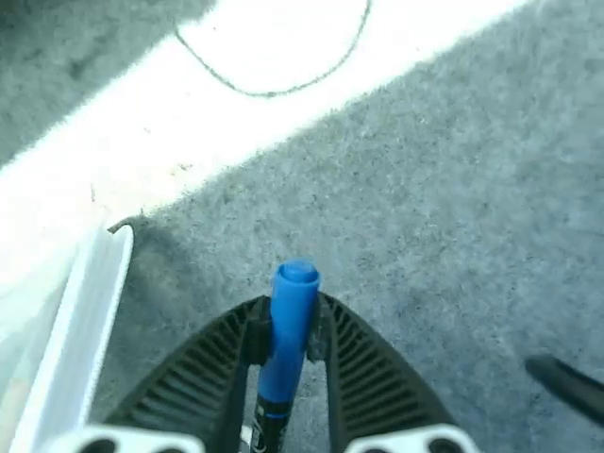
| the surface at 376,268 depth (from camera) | 0.212 m |
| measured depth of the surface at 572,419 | 0.208 m |
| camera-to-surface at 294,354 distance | 0.125 m |
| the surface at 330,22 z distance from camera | 0.191 m |
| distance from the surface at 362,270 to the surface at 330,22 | 0.117 m |
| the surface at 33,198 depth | 0.245 m |
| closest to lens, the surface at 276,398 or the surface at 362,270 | the surface at 276,398 |
